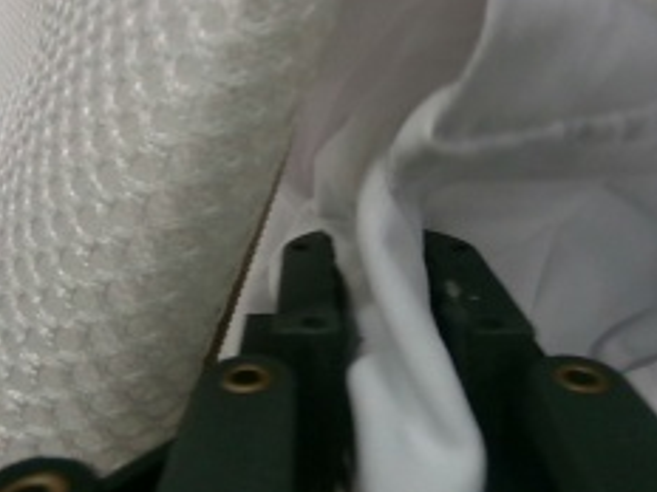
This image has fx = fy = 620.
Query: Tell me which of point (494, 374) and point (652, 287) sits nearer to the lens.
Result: point (494, 374)
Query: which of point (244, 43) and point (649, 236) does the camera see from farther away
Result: point (649, 236)
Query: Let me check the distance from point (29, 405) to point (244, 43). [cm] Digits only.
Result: 5.8
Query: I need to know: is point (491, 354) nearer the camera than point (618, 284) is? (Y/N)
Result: Y.
